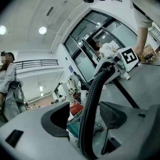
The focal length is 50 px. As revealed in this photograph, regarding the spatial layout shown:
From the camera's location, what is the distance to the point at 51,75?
3.45 meters

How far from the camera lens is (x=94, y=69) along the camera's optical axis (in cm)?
242.5

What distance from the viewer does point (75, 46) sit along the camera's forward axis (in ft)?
9.75

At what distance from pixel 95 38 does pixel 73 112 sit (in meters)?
3.01

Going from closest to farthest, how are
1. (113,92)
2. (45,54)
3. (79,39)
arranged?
1. (113,92)
2. (79,39)
3. (45,54)

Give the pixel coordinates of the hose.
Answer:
(90, 103)

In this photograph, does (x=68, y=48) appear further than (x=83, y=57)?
Yes

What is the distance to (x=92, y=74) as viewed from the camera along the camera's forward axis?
8.487 feet

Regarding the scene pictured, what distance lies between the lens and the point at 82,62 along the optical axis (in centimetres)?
280.2

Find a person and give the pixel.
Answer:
(6, 84)

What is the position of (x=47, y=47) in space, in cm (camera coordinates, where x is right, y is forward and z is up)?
(-297.1, 328.6, 281.7)

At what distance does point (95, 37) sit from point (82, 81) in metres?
2.49

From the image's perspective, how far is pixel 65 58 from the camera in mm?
3206

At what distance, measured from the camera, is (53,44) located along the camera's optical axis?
325.2 cm

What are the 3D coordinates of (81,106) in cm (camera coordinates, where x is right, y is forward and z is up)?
(1.4, 47.6, -28.3)

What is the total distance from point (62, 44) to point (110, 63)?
14.884 feet

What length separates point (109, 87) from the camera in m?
1.50

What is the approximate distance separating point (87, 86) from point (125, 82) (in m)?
1.64

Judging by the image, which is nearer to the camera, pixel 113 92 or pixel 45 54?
pixel 113 92
